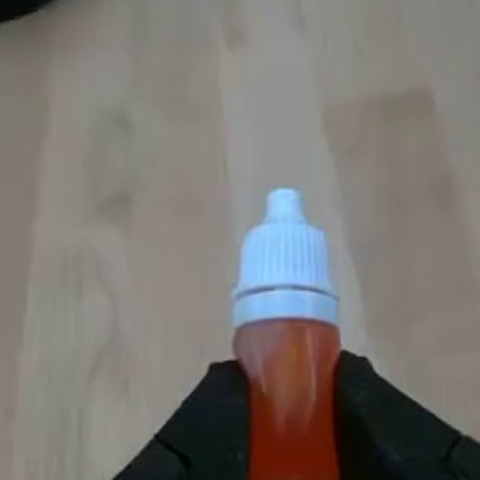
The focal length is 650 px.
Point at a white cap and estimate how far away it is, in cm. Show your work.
Location: (285, 287)
Edges: (241, 259), (327, 256)
Apparent size = √((327 − 241)² + (259 − 256)²) = 86 px
Physical size ≈ 1.5 cm
Distance from the camera = focal length × physical size / apparent size = 650 × 1.5 / 86 = 11.3 cm
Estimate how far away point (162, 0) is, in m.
0.374
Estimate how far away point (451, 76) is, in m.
0.300
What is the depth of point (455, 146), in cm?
28.0
